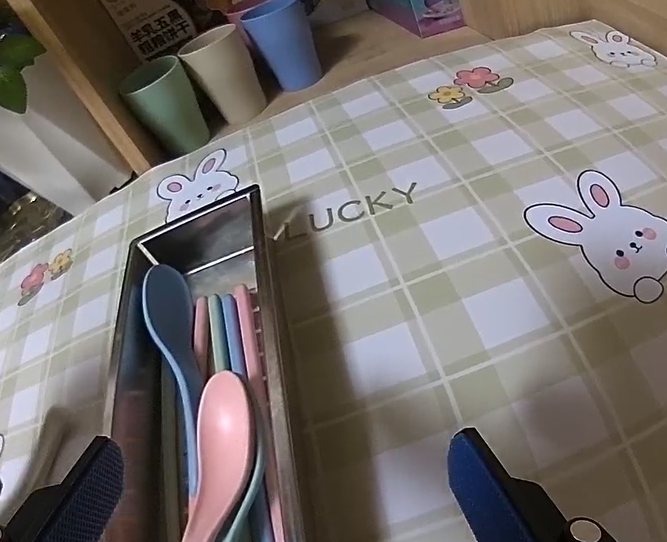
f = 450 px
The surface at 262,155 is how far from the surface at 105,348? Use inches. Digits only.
8.0
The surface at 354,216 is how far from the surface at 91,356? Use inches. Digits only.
8.1
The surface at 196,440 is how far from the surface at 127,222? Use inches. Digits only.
10.3
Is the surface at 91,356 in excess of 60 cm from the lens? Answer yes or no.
no
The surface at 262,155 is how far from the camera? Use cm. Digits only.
37.8
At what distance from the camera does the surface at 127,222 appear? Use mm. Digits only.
385
